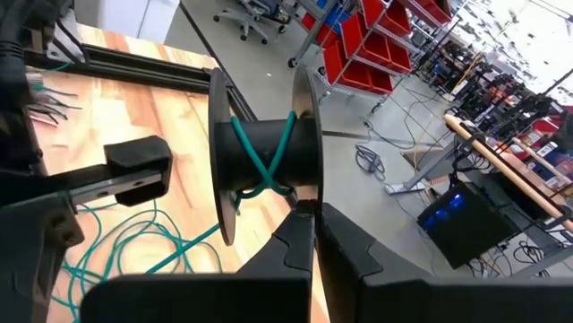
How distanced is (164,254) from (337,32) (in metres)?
3.203

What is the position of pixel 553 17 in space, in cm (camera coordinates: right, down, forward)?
(382.4, -208.9, 414.2)

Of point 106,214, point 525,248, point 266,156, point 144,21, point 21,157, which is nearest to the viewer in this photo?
point 266,156

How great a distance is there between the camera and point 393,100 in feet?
15.524

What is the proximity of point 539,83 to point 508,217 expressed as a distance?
11.836 ft

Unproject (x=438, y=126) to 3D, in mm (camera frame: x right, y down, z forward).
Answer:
(2561, -627, 4914)

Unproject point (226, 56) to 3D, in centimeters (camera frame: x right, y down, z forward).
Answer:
(-58.9, -101.7, 277.7)

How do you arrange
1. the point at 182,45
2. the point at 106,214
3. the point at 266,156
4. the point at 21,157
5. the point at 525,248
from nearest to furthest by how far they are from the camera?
the point at 266,156, the point at 21,157, the point at 106,214, the point at 525,248, the point at 182,45

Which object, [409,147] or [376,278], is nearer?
[376,278]

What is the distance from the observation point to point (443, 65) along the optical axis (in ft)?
17.364

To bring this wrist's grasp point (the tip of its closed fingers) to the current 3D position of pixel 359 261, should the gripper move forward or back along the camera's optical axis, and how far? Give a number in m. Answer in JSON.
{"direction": "back", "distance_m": 0.046}

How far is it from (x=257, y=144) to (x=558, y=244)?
2.588 meters

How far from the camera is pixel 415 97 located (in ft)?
17.087

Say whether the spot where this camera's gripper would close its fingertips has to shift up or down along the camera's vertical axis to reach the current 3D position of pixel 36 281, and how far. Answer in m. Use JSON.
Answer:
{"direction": "down", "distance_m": 0.035}

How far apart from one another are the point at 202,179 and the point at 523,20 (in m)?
5.835

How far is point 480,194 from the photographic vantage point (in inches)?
82.26

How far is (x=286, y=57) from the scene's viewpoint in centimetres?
361.2

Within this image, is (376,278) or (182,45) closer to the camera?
(376,278)

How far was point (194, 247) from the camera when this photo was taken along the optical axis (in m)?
0.378

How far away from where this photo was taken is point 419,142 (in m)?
3.854

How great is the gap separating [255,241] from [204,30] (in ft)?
10.003

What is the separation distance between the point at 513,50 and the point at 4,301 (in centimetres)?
599.7

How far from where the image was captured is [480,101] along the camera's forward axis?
194.24 inches

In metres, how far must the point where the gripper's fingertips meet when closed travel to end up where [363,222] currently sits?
1.988

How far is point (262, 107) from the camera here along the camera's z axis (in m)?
2.435

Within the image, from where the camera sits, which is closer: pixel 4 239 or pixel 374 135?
pixel 4 239

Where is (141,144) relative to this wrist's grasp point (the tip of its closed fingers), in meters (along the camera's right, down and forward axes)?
(-0.097, -0.030, 0.062)
